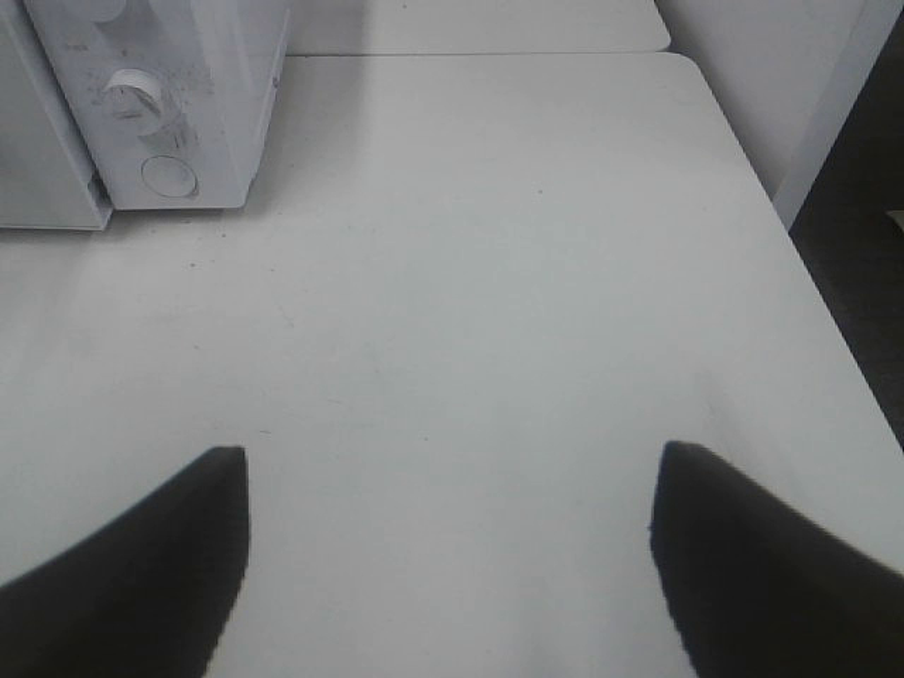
i need the depth for the white round push button at (x=167, y=175)
Report lengths in cm. Return JSON.
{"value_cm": 49.2}

Quick check: width of the white round push button at (x=167, y=175)? Report lengths in cm. Return JSON.
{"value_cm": 3.6}

